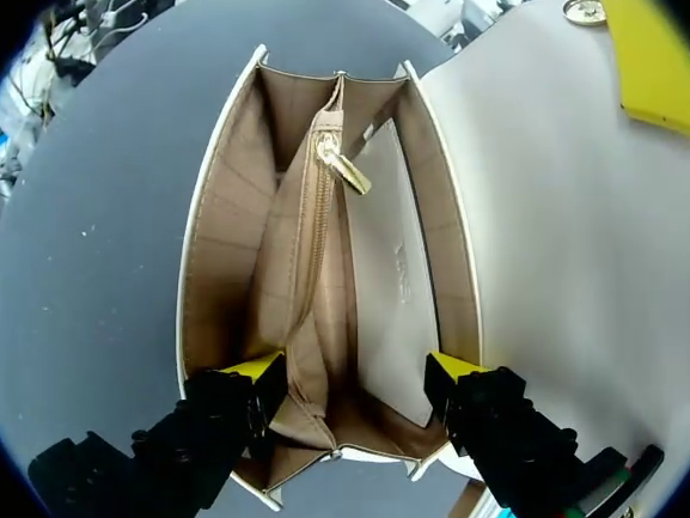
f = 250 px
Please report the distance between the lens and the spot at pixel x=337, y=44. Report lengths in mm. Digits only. 232
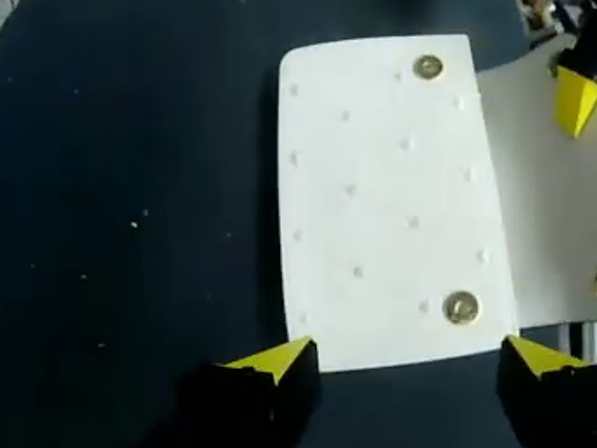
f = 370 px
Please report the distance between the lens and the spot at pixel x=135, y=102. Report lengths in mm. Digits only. 214
